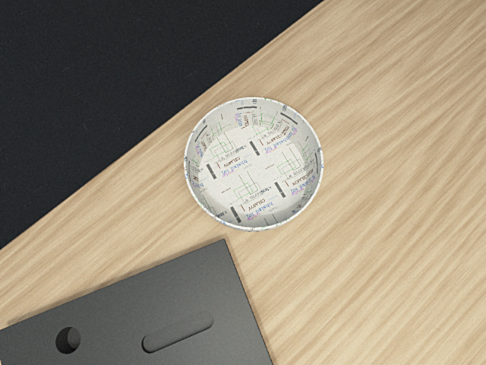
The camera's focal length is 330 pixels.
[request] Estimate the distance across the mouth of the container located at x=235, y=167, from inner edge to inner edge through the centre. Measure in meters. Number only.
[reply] 0.119
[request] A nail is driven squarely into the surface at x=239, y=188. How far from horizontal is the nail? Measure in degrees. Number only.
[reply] 90
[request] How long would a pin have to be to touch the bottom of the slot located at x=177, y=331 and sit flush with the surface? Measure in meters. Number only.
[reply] 0.006
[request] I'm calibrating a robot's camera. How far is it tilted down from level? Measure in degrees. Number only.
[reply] 75
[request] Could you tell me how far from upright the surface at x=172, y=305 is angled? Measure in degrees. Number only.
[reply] 90
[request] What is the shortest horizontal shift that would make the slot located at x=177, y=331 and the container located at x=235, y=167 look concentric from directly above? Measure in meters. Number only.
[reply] 0.157
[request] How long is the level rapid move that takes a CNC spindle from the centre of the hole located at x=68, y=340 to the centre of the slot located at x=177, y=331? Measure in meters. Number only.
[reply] 0.092
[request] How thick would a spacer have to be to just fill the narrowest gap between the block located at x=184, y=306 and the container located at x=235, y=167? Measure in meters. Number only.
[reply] 0.011
